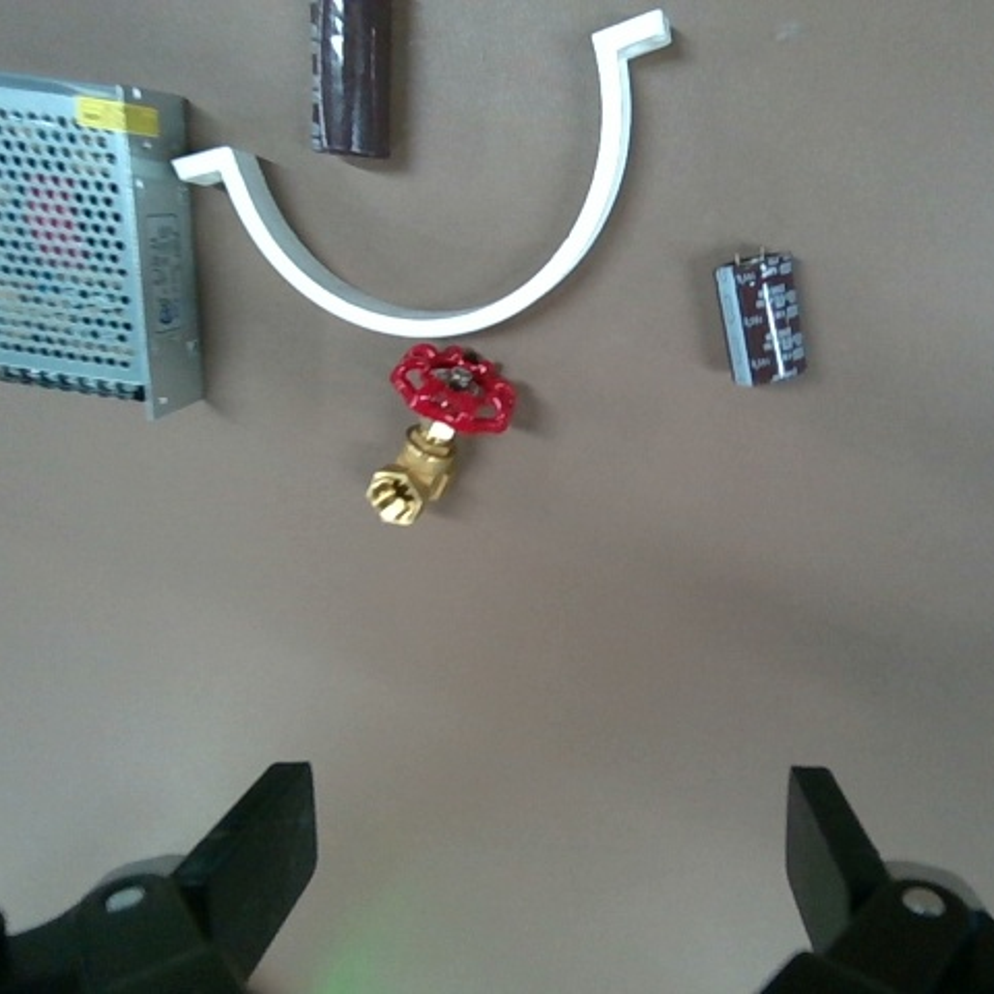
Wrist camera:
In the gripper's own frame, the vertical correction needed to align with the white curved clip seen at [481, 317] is 12 cm up.
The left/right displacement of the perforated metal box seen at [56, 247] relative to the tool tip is 21 cm to the left.
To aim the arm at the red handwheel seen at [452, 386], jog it 5 cm to the left and 10 cm up.
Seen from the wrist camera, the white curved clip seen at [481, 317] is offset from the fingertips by 4 cm to the left.
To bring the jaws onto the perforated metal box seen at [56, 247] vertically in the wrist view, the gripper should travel 15 cm up.
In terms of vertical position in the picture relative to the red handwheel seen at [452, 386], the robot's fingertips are further down.
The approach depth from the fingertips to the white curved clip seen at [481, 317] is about 17 cm.
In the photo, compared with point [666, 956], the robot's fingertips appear higher.
